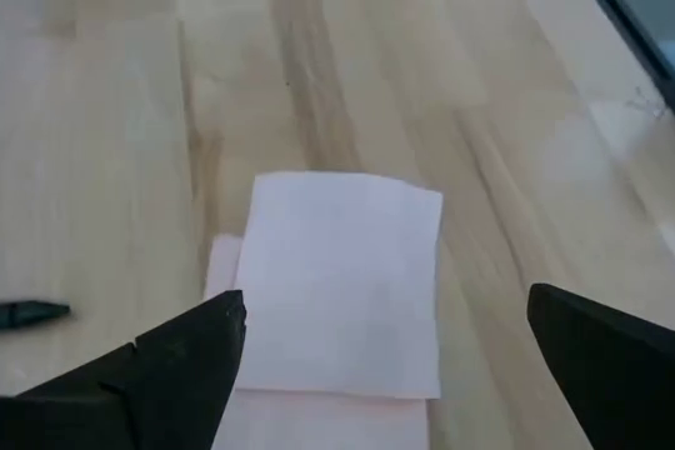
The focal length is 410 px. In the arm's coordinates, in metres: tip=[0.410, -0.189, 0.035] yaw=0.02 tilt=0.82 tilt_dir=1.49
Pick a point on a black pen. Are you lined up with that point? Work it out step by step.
Black pen: pixel (24, 313)
Spot straight below the gripper: (366, 331)
Gap right in the image ≈ -0.113 m
Gap up in the image ≈ 0.002 m
Image right, in the arm's axes = (cos(yaw), sin(yaw)) = (cos(0.02), sin(0.02)) = (1.000, 0.020)
Image up, in the arm's axes = (-sin(yaw), cos(yaw)) = (-0.020, 1.000)
Move = gap right × image right + gap up × image up = -0.113 × (1.000, 0.020) + 0.002 × (-0.020, 1.000) = (-0.113, 0.000) m
New position = tip + move = (0.410, -0.189) + (-0.113, 0.000) = (0.297, -0.189) m
Distance to move = √((-0.113)² + 0.000²) = 0.113 m
Lined up (within 0.02 m)? 0.113 ≥ 0.02, so no
